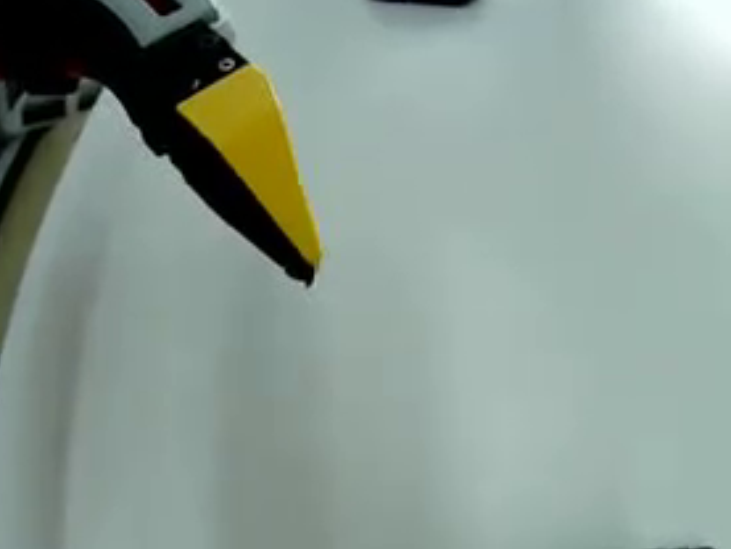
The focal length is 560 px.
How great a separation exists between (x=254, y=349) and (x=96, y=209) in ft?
0.54

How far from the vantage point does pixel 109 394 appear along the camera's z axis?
0.24 metres

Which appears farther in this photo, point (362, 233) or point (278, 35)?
point (278, 35)

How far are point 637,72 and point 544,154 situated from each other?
127 mm

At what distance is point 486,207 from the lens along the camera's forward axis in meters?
0.27

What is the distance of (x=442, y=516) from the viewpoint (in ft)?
0.60

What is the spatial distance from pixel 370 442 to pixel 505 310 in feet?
0.27

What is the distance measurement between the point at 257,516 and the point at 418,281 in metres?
0.12

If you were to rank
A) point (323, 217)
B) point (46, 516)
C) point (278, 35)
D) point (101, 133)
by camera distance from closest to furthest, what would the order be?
point (46, 516) < point (323, 217) < point (101, 133) < point (278, 35)

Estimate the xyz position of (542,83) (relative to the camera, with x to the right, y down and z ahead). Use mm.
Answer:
(106, -129, 335)

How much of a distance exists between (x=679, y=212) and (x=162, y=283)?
0.867 feet

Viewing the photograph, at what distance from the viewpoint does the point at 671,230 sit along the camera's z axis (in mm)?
252

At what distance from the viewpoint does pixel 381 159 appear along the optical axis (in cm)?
30.2

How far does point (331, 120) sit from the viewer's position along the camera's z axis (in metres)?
0.33

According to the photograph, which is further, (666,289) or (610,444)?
(666,289)

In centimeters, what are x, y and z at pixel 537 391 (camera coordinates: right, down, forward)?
(6.7, 4.5, 20.9)

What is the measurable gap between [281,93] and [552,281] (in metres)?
0.22

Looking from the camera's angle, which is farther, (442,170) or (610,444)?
(442,170)

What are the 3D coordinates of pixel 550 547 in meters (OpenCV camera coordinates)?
(0.064, 0.094, 0.171)

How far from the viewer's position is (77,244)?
305 mm

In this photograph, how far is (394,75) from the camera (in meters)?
0.35

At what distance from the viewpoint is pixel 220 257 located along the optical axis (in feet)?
0.90

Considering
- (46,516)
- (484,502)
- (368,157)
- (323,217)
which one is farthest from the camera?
(368,157)
